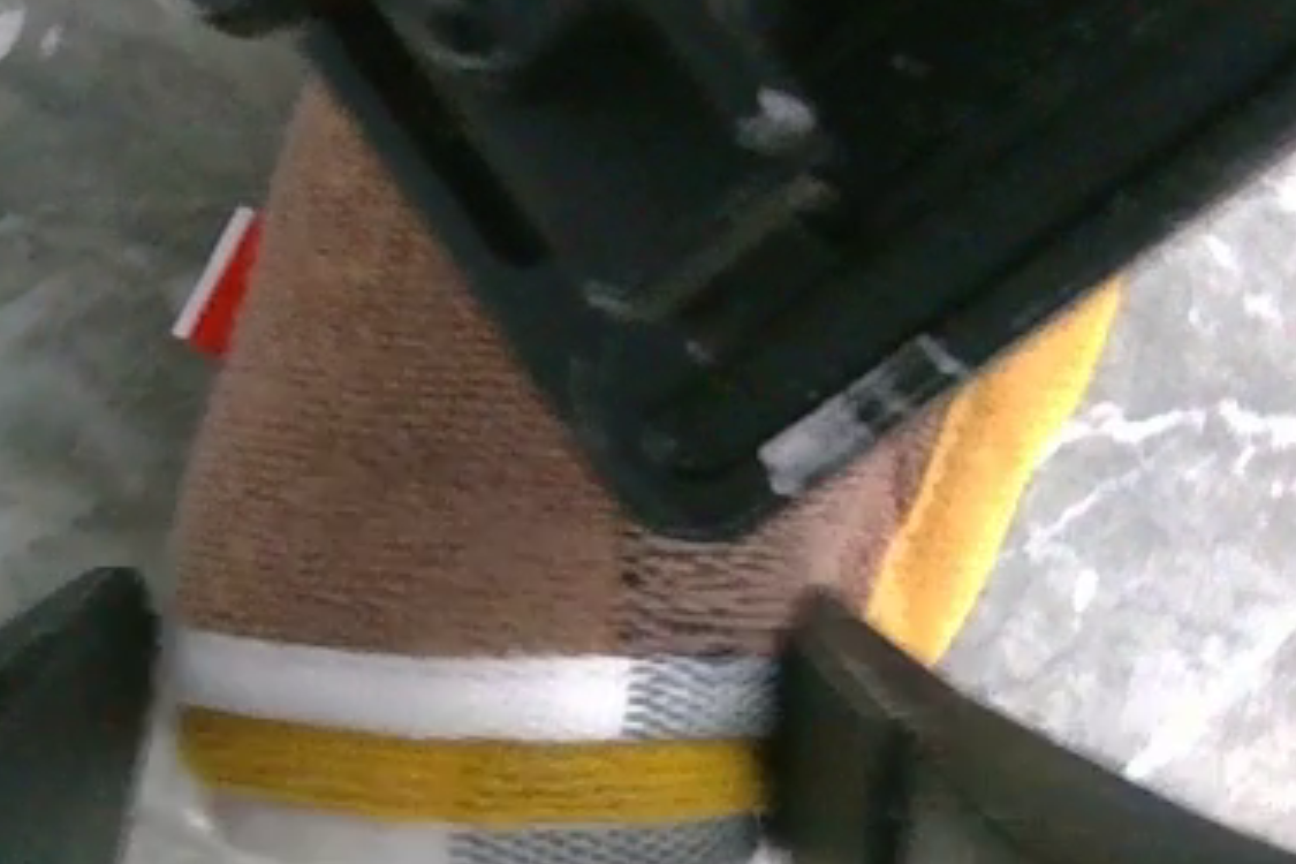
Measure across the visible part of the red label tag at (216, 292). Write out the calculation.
True span ~ 1.5 cm
Opposite edges: (198, 349), (245, 208)
Span in pixels = sqrt((245 - 198)**2 + (349 - 208)**2) = 149 px
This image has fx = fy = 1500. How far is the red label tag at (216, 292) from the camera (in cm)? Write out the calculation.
Depth = focal length * true span / span in pixels = 1500 * 1.5 / 149 = 15.1 cm
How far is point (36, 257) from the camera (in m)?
0.148
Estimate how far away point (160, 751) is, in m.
0.163
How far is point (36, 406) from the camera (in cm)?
15.1
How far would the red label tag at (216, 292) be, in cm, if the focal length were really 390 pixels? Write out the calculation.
Depth = focal length * true span / span in pixels = 390 * 1.5 / 149 = 3.9 cm
